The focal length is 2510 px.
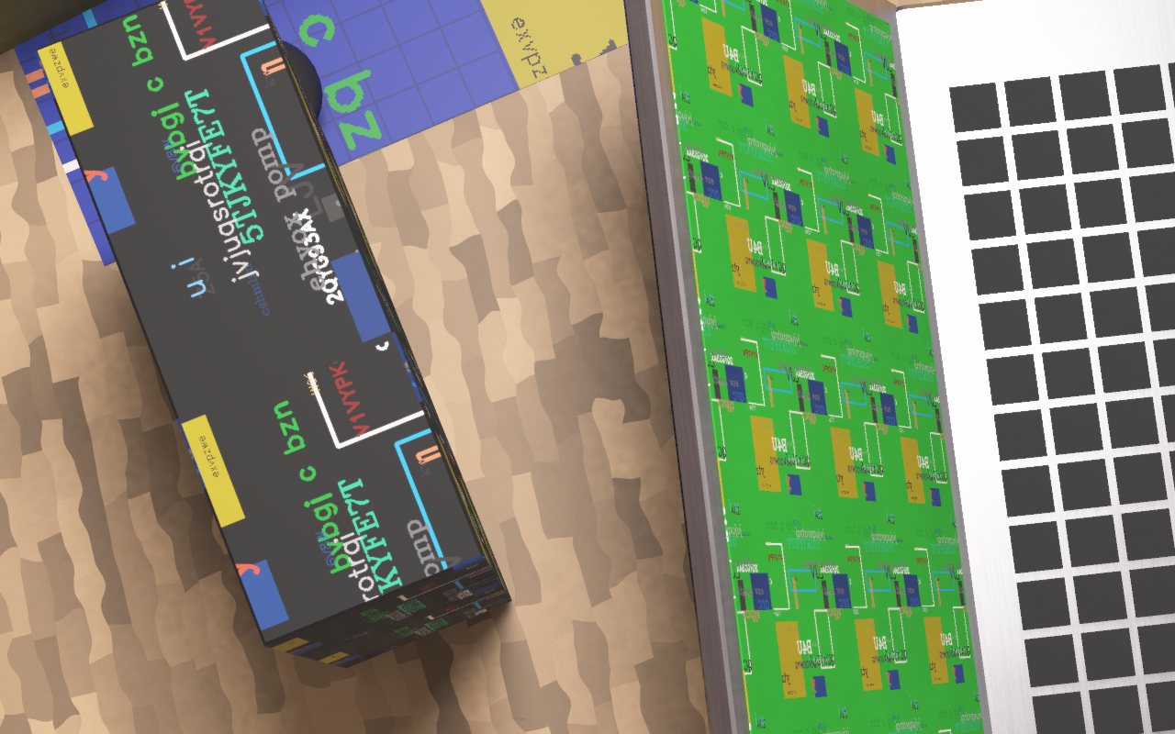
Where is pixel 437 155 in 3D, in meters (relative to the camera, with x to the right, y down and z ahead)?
(-0.052, -0.074, 0.872)

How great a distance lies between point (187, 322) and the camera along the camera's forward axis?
0.648 m

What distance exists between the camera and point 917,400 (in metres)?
0.819

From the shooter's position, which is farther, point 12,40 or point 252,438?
point 12,40

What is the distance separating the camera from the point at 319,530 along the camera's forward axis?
25.20 inches

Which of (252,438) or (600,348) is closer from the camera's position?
(252,438)

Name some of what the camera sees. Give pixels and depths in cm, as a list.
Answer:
- box (272, 330): 64.8 cm

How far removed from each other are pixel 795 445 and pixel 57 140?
0.998 ft

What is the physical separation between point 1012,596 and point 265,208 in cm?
31.4

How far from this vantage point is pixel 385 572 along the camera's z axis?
638 mm

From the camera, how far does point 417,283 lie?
865 mm

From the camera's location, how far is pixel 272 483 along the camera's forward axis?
2.106 feet

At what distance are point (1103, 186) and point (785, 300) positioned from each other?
175mm

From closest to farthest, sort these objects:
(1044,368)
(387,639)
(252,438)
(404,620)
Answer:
(252,438) < (404,620) < (387,639) < (1044,368)

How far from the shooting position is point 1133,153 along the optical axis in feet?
2.813

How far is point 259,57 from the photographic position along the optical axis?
2.160 feet

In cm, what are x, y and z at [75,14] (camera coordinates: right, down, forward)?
(-17.9, -12.3, 87.7)

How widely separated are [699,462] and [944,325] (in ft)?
0.683
